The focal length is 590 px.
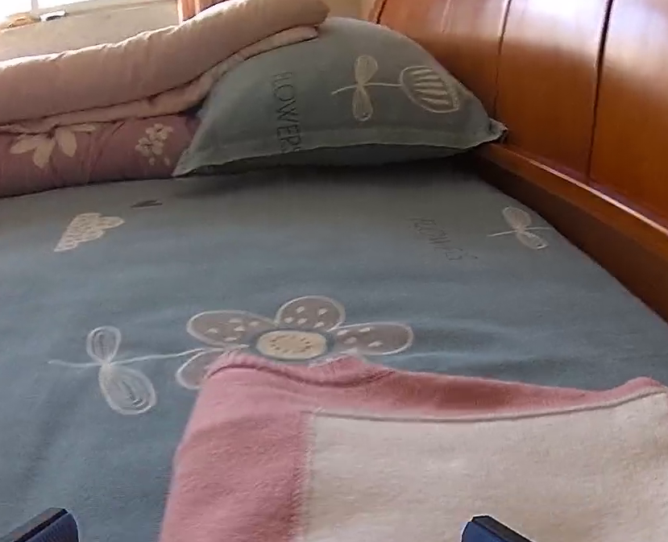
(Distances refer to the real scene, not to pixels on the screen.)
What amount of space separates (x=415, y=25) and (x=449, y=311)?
94.6cm

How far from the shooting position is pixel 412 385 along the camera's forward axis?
29.4cm

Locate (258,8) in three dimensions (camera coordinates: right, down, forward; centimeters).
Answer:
(-10.9, -42.4, 89.3)

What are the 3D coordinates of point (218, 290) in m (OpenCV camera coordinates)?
(-0.096, 0.015, 0.499)

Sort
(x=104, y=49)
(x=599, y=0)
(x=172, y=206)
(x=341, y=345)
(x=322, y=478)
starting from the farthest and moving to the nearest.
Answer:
(x=104, y=49)
(x=172, y=206)
(x=599, y=0)
(x=341, y=345)
(x=322, y=478)

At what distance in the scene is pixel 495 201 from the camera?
0.742m

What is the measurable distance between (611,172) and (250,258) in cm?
37.3

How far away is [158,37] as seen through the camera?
0.895 meters

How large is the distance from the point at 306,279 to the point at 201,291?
3.53 inches

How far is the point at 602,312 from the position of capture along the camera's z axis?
45.7 centimetres

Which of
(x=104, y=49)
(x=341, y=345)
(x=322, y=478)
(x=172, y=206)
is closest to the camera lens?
(x=322, y=478)

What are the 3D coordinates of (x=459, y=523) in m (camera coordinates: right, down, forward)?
(0.044, 0.083, 0.185)

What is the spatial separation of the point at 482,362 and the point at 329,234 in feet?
0.914

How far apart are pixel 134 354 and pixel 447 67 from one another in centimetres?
81.4

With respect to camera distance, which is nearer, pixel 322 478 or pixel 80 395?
pixel 322 478

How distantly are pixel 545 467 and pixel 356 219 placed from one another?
47.4cm

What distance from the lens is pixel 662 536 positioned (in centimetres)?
17.5

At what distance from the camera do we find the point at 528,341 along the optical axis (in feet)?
1.341

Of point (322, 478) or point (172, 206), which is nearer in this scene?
point (322, 478)

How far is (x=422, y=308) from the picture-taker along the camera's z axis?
461 mm

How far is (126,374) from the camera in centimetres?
37.5

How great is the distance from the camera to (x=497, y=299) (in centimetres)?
47.4

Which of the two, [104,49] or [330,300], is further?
[104,49]
